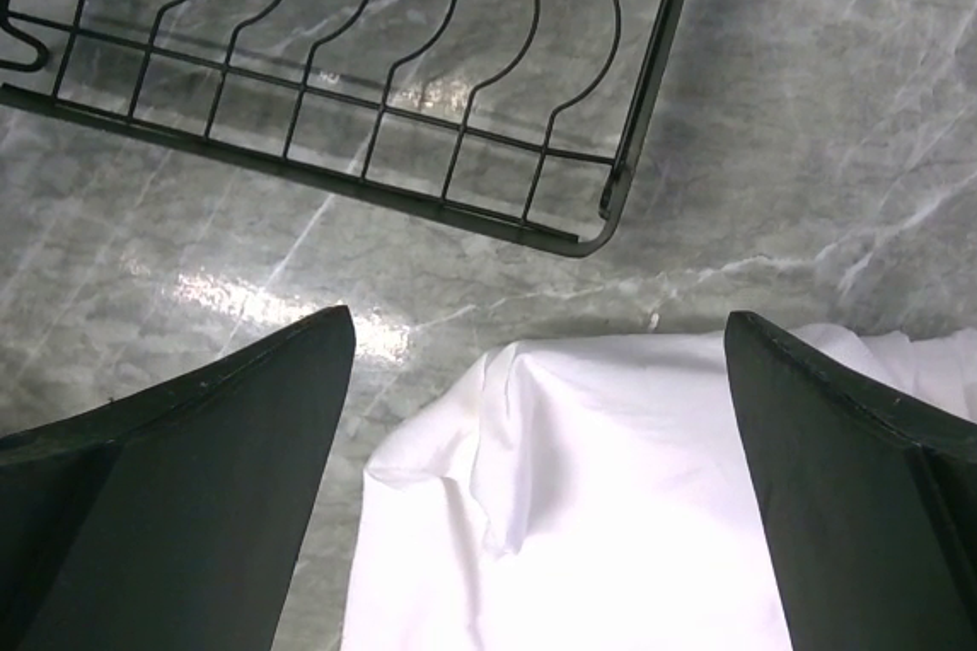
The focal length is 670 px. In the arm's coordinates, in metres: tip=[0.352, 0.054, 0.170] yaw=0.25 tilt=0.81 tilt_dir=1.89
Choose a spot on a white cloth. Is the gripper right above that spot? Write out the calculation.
White cloth: at (563, 508)
Going straight down, the gripper lands at: (577, 260)
Error right in the image: about -0.005 m
Error up in the image: about -0.113 m
Image right, in the arm's axes = (cos(yaw), sin(yaw)) = (cos(0.25), sin(0.25)) = (0.969, 0.247)
Image up, in the arm's axes = (-sin(yaw), cos(yaw)) = (-0.247, 0.969)
Move = error right * image right + error up * image up = -0.005 * (0.969, 0.247) + (-0.113) * (-0.247, 0.969) = (0.023, -0.111) m
New position = tip + move = (0.352, 0.054) + (0.023, -0.111) = (0.375, -0.057) m
Distance to move = sqrt(0.023^2 + (-0.111)^2) = 0.113 m
Lined up (within 0.02 m)? 0.113 >= 0.02, so no
